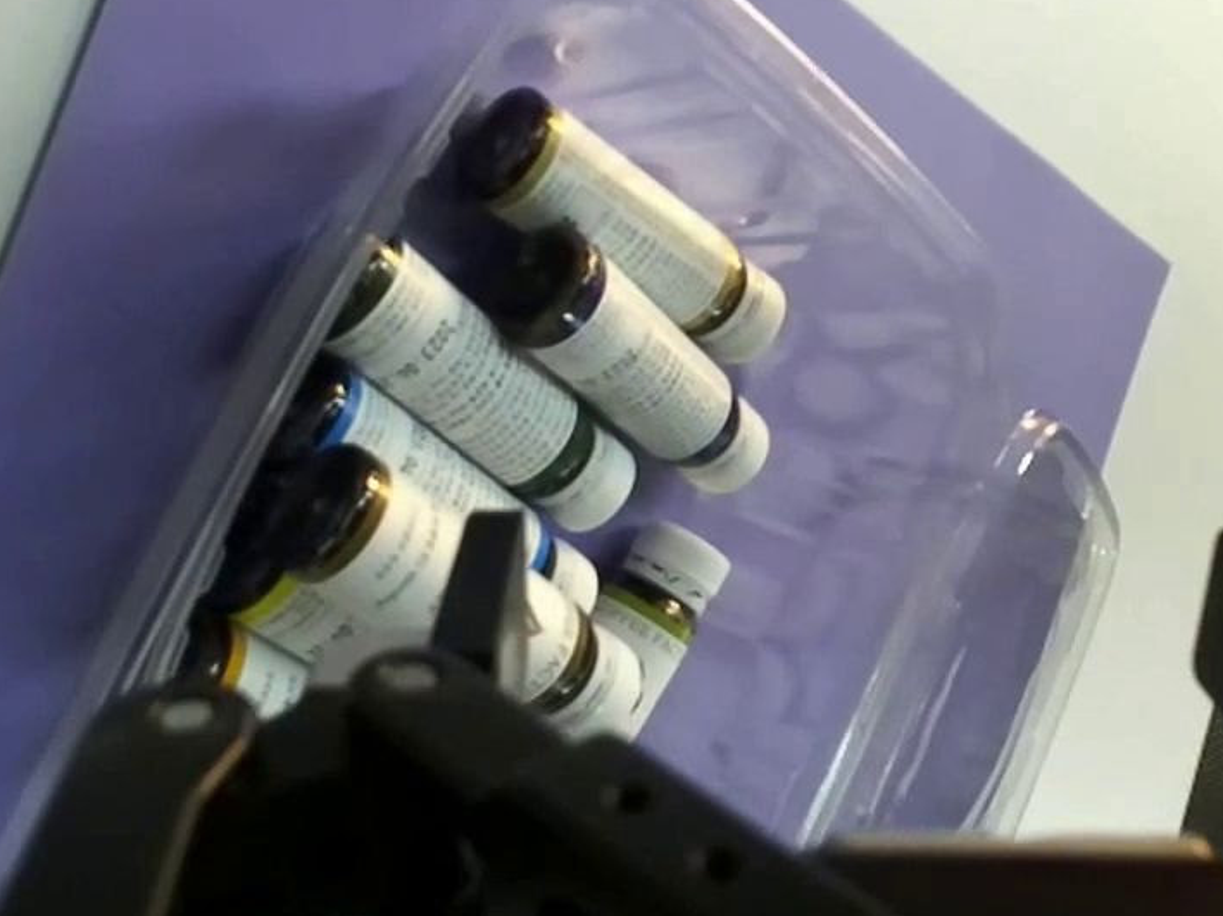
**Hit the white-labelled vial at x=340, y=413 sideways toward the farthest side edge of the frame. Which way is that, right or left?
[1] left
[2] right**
[2] right

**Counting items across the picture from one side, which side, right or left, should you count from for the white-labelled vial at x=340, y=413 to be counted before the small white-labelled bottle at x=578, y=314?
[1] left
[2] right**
[1] left

